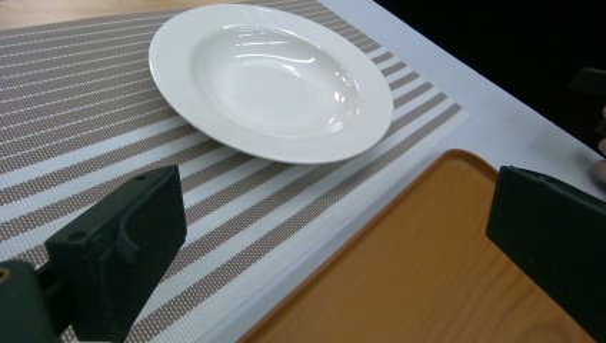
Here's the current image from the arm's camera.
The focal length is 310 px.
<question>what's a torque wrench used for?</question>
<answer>it's used to tighten a bolt or nut to a specific torque.</answer>
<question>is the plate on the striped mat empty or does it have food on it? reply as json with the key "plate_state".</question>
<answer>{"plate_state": "empty"}</answer>
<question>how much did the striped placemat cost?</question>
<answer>i can't tell what the placemat cost from a photo.</answer>
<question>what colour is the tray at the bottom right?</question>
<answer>the tray is an orangey brown.</answer>
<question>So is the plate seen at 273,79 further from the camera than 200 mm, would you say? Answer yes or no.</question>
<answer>Yes</answer>
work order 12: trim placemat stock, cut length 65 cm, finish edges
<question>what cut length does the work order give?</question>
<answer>the work order gives a cut length of 65 cm.</answer>
